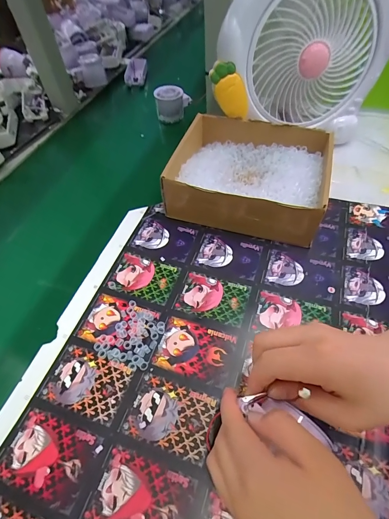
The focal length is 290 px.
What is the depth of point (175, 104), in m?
0.58
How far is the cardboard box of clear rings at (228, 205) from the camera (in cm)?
43.4
